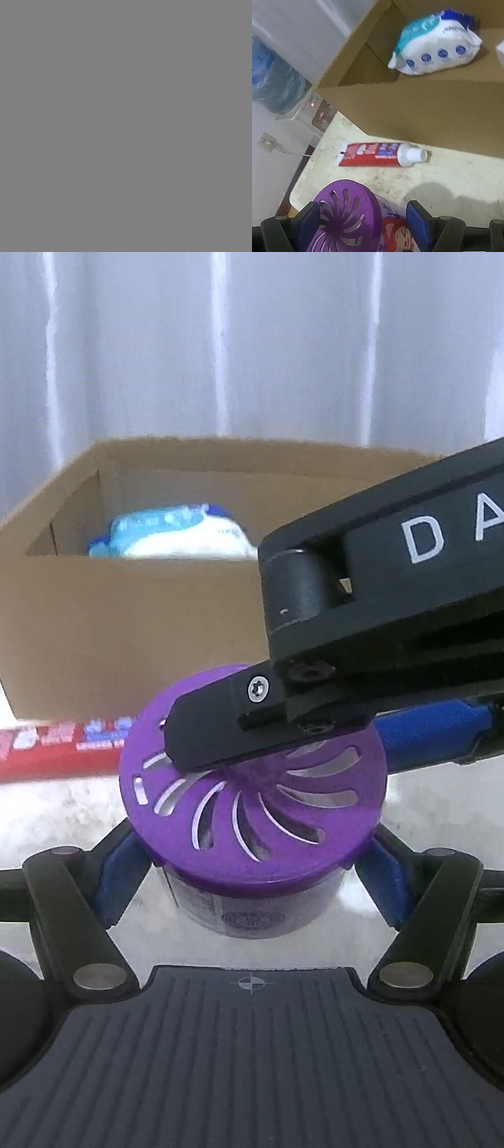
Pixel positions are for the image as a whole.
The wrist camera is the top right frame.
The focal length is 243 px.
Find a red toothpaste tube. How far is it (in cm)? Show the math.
Location: (381, 154)
Opposite edges: (382, 142), (382, 167)
Apparent size = 167 - 142 = 25 px
Physical size ≈ 3.2 cm
Distance from the camera = focal length · physical size / apparent size = 243 · 3.2 / 25 = 31.1 cm
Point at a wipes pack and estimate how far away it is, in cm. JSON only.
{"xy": [434, 46], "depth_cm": 29.0}
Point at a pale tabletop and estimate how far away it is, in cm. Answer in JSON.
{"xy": [463, 203], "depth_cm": 22.2}
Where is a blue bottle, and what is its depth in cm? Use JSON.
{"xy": [267, 75], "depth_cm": 97.2}
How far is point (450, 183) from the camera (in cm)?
24.3
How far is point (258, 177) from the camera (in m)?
1.245
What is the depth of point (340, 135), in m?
0.412
